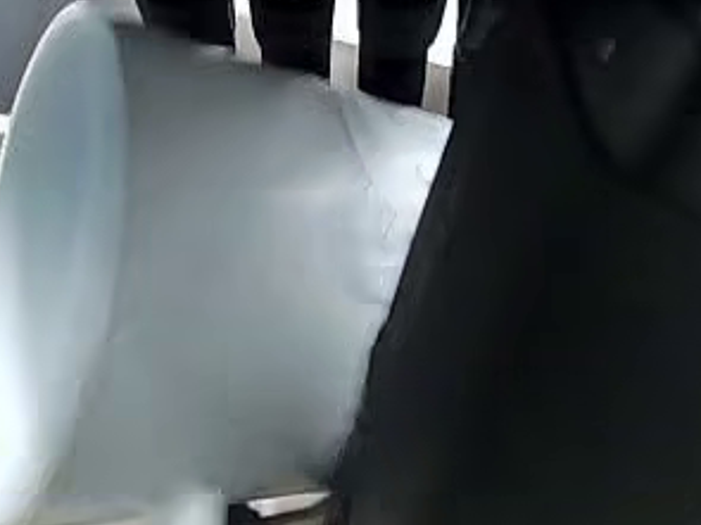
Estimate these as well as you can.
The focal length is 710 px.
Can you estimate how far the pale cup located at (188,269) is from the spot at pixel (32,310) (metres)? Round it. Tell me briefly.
My estimate is 0.03 metres.

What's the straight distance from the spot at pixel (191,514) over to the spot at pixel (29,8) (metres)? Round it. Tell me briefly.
Around 0.22 metres, point to point.

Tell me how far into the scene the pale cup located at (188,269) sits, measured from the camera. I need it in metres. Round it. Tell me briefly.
Roughly 0.08 metres from the viewpoint.

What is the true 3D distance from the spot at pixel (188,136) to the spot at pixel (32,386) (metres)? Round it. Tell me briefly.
Roughly 0.03 metres.

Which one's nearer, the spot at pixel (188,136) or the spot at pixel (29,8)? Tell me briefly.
The spot at pixel (188,136), I think.

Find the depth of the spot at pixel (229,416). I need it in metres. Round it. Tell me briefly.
Around 0.08 metres.

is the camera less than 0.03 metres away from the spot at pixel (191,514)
No

